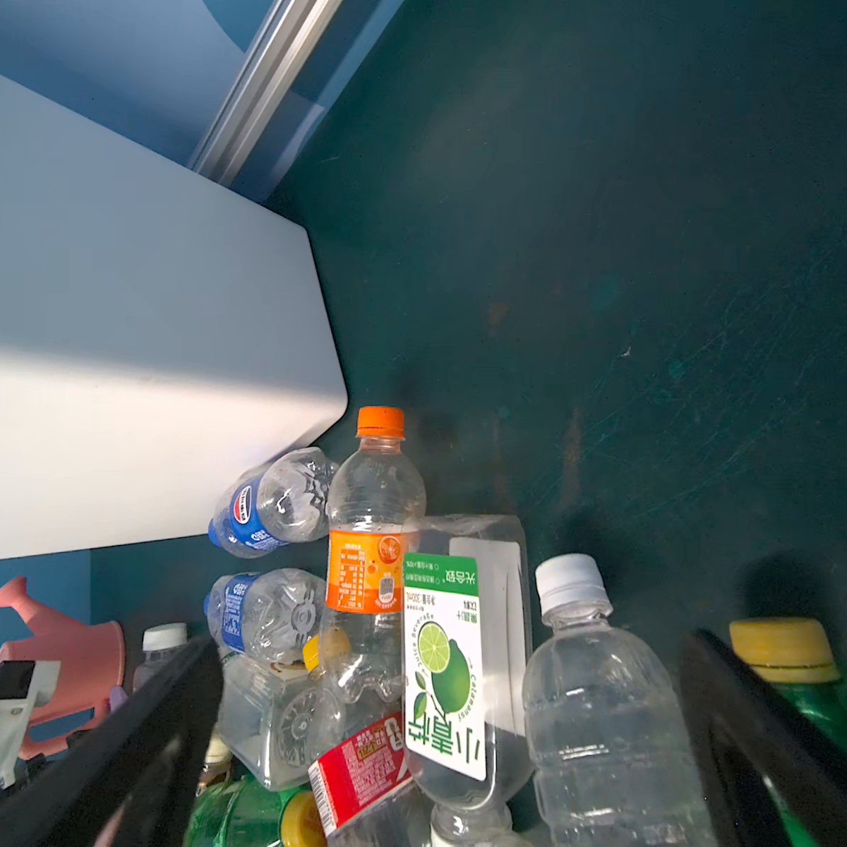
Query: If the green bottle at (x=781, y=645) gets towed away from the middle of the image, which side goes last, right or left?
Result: left
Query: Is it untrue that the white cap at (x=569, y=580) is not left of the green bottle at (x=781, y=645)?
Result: yes
